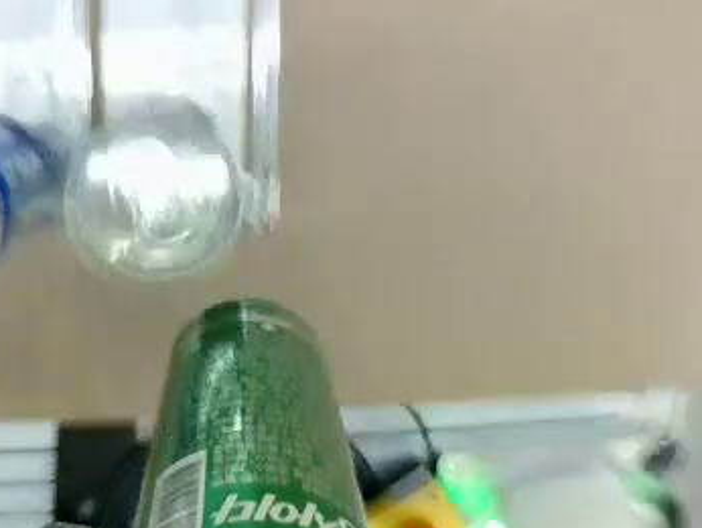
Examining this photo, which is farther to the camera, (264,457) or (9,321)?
(9,321)

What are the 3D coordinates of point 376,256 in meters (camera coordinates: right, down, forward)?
(0.013, -0.004, 0.381)

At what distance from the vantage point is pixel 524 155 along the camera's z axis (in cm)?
38.2

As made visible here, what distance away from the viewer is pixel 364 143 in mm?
363

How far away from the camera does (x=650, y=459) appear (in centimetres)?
62.3

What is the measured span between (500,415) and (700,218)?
0.254 meters

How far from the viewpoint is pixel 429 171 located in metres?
0.374

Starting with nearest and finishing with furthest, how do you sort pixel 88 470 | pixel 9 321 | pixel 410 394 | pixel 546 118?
pixel 9 321 < pixel 546 118 < pixel 410 394 < pixel 88 470

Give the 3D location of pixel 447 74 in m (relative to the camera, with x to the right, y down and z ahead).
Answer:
(0.049, -0.095, 0.362)

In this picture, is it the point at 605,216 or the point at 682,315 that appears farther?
the point at 682,315

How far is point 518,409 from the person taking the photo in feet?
1.962

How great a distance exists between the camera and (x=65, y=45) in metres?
0.314

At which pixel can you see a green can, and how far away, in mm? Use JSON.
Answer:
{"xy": [252, 502], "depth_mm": 116}

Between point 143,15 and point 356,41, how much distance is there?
10.1 cm

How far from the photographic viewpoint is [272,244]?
369 millimetres

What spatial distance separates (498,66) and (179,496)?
30.1 centimetres

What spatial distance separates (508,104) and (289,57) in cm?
11.4

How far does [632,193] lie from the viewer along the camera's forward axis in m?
0.401
